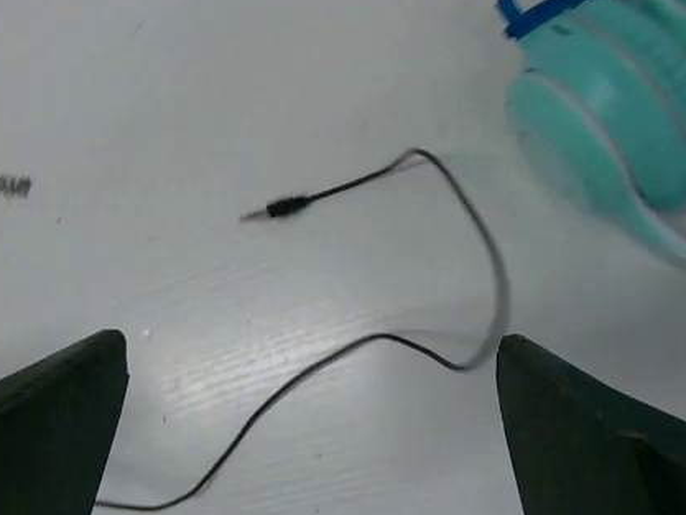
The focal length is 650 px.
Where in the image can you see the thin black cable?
[367,341]

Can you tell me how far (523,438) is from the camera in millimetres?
129

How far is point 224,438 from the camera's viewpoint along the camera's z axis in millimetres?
318

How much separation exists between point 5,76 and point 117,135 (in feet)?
0.28

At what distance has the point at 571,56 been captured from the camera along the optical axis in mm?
231

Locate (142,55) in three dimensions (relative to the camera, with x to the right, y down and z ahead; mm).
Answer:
(-110, -110, 351)

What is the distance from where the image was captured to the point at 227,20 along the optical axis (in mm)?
342

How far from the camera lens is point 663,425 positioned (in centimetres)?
9.1

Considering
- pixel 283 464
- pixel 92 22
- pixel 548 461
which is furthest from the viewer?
pixel 92 22

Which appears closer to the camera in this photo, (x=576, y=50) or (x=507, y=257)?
(x=576, y=50)

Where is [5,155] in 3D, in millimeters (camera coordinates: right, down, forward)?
(-193, -58, 364)

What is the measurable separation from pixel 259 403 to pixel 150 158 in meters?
0.14

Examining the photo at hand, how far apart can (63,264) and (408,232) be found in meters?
0.19

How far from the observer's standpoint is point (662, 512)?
7.5 centimetres

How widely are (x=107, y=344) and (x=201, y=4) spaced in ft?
0.86

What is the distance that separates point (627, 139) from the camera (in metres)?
0.23

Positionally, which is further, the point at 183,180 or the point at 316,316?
the point at 183,180

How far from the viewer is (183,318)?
32.9 centimetres
